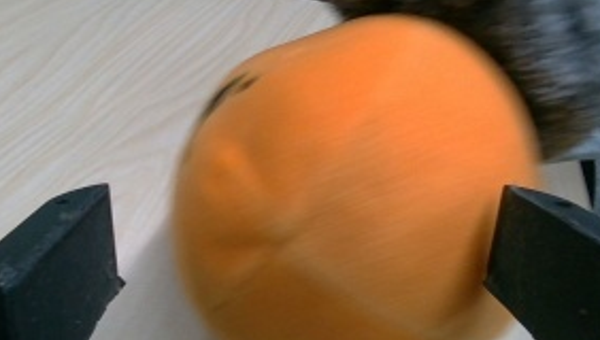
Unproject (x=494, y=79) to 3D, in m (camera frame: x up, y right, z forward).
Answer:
(0.024, 0.051, 0.126)

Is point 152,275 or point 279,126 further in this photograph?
point 152,275

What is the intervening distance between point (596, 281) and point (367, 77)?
0.053 metres

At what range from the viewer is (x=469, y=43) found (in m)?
0.151

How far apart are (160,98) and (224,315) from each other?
216mm

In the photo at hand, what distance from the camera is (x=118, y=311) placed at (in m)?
0.176

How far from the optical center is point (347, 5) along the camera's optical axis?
15.6 centimetres

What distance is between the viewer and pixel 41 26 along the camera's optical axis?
336mm

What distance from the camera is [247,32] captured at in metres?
0.377

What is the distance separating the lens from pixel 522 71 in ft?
0.484

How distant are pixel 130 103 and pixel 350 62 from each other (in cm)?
21.6

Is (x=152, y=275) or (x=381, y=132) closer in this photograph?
(x=381, y=132)

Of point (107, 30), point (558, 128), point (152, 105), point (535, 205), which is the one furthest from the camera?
point (107, 30)

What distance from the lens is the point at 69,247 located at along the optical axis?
0.074m

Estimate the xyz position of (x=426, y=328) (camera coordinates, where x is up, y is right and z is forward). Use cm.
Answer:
(-3.6, 2.8, 10.7)

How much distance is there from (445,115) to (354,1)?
7.2 cm

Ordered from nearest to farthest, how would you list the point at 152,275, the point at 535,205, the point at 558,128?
1. the point at 535,205
2. the point at 558,128
3. the point at 152,275

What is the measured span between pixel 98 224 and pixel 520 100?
13.3 centimetres

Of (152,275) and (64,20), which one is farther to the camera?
(64,20)

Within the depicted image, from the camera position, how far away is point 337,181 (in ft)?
0.290

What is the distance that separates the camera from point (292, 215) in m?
0.093

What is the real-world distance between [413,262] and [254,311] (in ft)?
0.134

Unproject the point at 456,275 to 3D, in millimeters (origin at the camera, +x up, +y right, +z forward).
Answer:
(-22, 32, 98)
